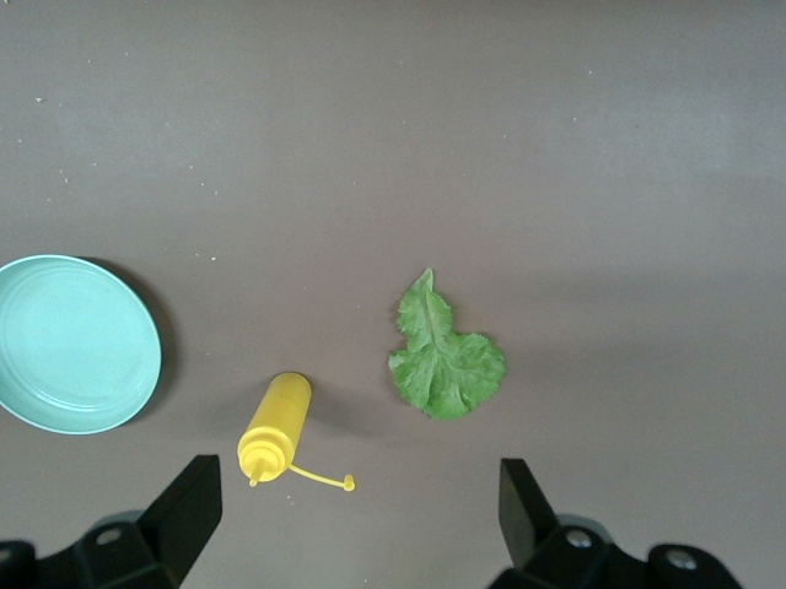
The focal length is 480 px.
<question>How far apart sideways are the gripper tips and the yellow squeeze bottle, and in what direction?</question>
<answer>Left by 8.9 cm</answer>
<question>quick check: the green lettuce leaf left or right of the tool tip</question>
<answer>Right</answer>
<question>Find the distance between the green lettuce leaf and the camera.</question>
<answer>52.6 cm</answer>
